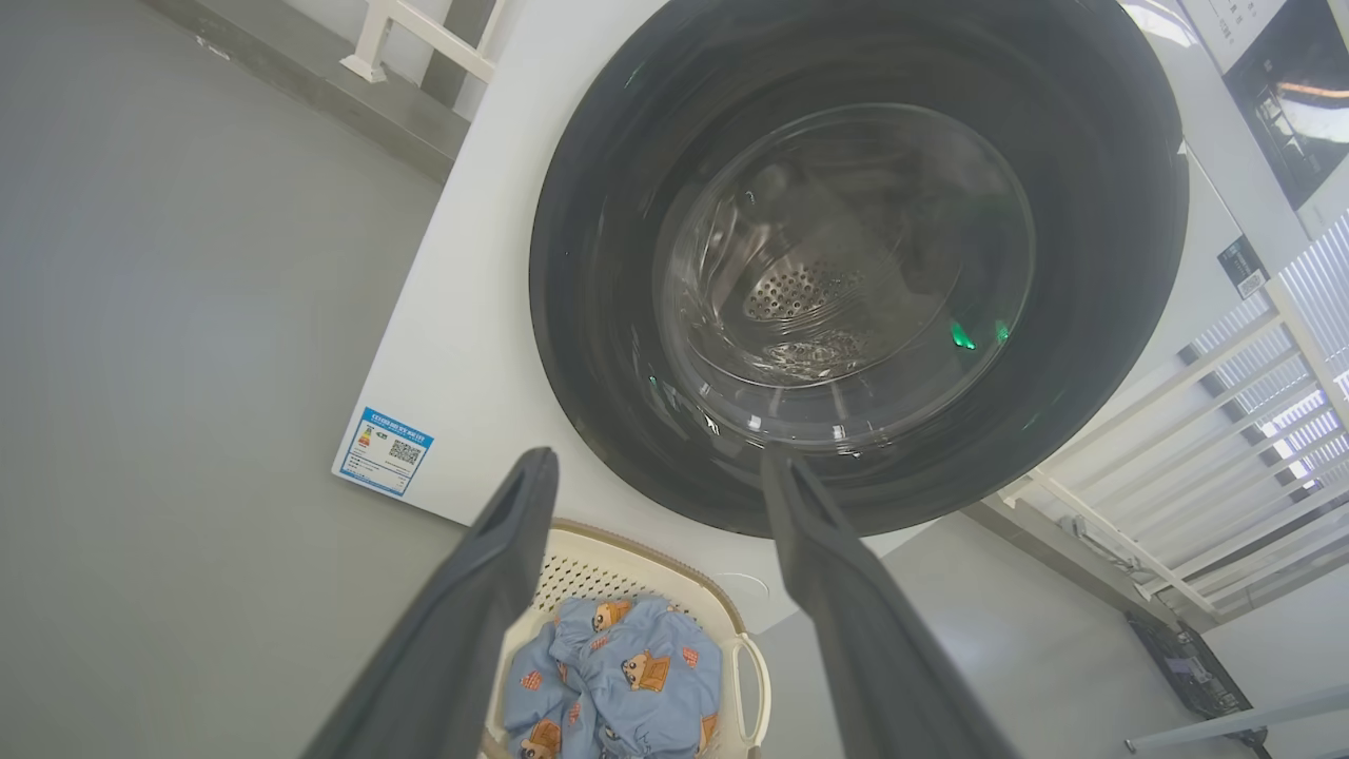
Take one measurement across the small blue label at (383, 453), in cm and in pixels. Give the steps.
Physical size: about 6.6 cm
Edges: (352, 439), (416, 468)
Apparent size = sqrt((416 - 352)^2 + (468 - 439)^2) = 70 px
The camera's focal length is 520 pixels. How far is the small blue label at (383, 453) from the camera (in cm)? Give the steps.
Depth = focal length * physical size / apparent size = 520 * 6.6 / 70 = 49.0 cm
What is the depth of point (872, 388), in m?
0.50
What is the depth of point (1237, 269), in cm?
40.7
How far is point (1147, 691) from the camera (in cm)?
142.8
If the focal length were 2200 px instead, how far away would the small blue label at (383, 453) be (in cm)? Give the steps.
Depth = focal length * physical size / apparent size = 2200 * 6.6 / 70 = 207.4 cm
